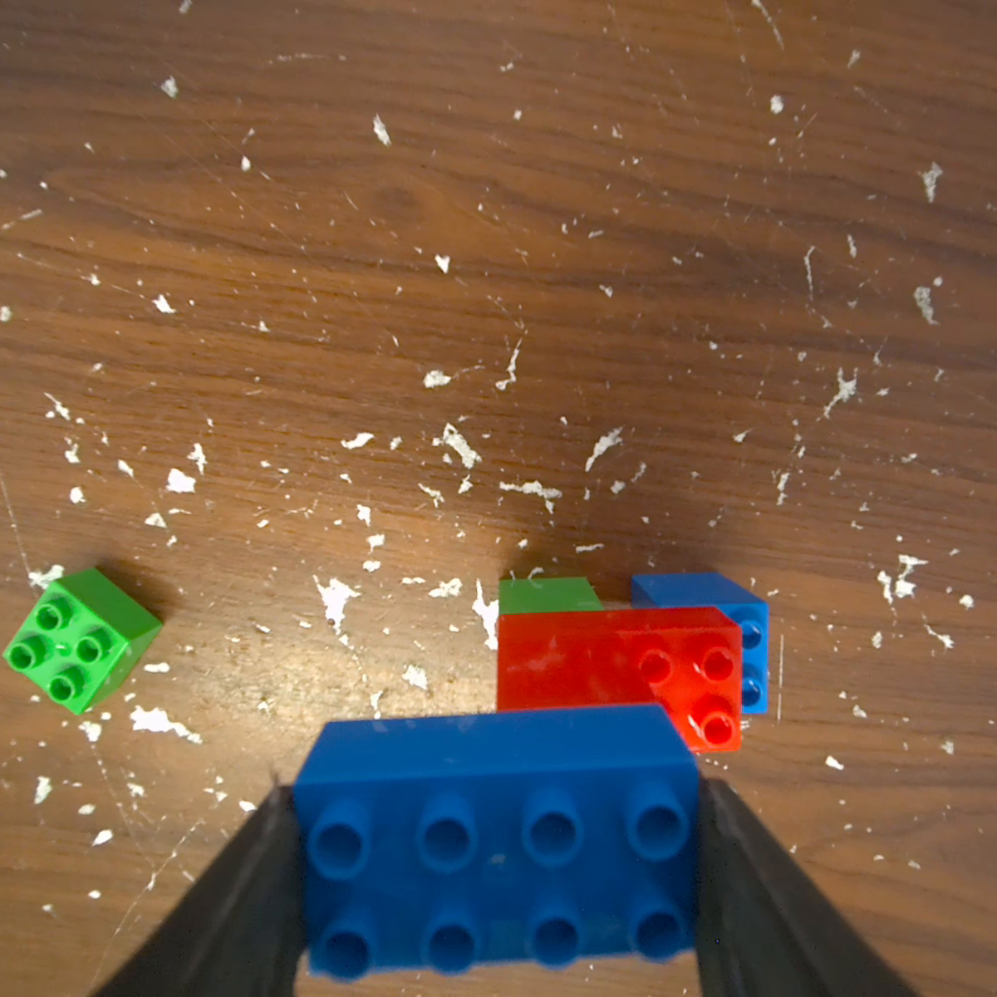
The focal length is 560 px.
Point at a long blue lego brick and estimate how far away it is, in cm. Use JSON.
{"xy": [497, 836], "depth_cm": 8.4}
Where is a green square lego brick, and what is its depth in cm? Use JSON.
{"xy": [87, 631], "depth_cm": 18.5}
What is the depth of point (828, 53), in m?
0.182
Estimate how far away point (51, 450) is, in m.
0.199
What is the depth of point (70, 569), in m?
0.203
